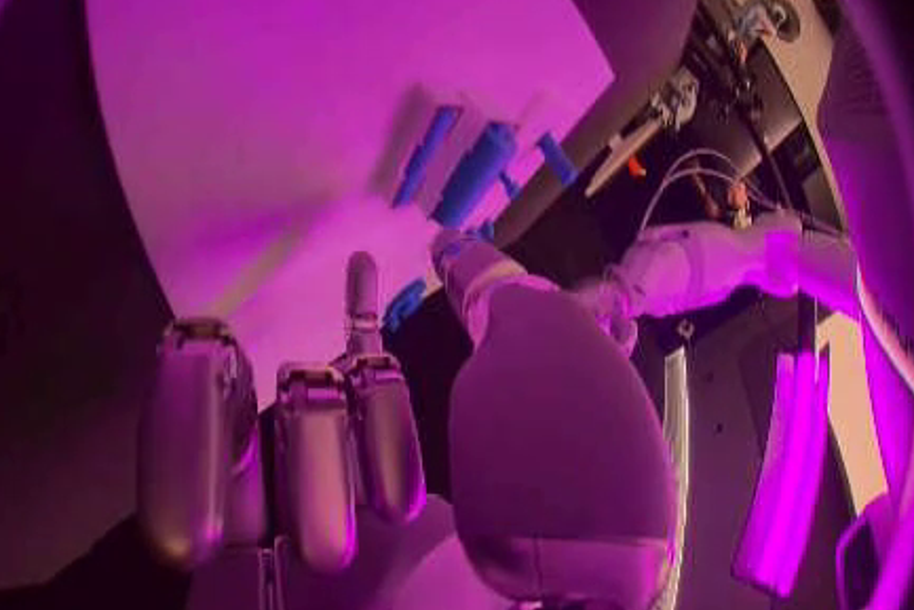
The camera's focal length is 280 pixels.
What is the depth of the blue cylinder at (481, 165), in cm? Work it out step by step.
Real size: about 6.1 cm
Edge pixels: (439, 223), (509, 128)
Apparent size = sqrt((509 - 439)^2 + (223 - 128)^2) = 118 px
Distance from the camera = focal length * real size / apparent size = 280 * 6.1 / 118 = 14.5 cm
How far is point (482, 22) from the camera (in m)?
0.089
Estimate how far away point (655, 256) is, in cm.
32.5
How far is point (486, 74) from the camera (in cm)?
11.9
